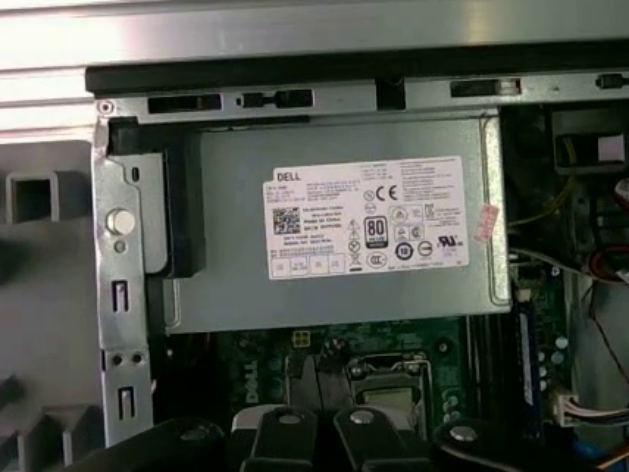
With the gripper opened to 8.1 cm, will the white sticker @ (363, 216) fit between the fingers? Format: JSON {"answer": true}
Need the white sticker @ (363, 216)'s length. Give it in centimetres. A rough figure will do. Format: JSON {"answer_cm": 8}
